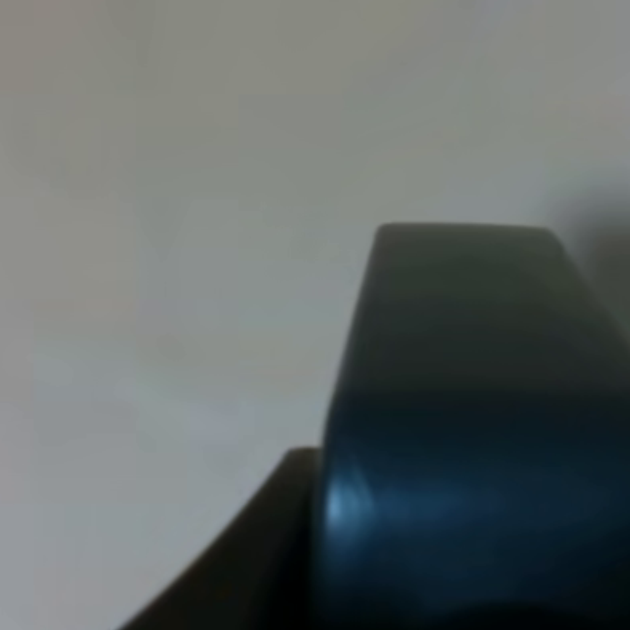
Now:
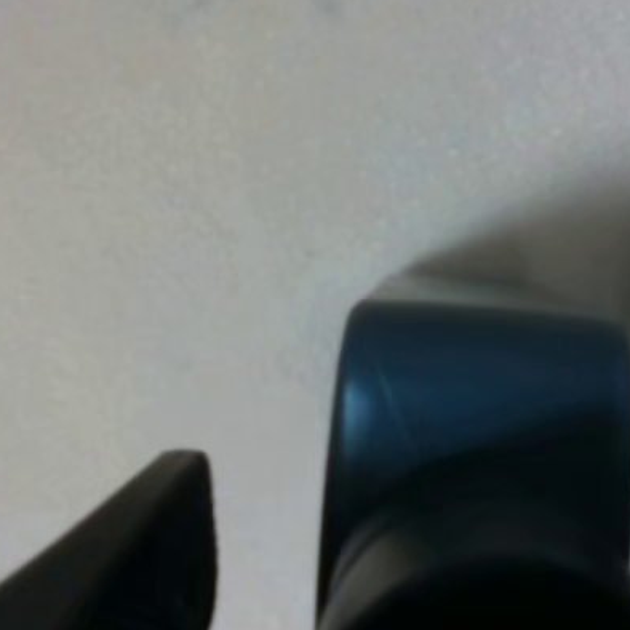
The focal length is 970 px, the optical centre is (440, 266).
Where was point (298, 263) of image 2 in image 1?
out of view
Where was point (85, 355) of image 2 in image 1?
out of view
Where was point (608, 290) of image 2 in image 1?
out of view
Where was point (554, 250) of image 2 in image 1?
out of view
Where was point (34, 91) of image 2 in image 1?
out of view
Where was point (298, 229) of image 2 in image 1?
out of view
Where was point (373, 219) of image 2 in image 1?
out of view
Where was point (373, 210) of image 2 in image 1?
out of view
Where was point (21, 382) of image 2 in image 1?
out of view
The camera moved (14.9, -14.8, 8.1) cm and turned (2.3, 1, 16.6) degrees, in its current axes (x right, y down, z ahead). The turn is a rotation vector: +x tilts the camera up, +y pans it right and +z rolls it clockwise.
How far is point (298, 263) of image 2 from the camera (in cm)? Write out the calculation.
Same point in image 1: out of view, so can't triangulate
Depth by eye: about 18.9 cm
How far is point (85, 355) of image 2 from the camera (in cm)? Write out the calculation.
Same point in image 1: out of view, so can't triangulate
Depth by eye: about 18.9 cm
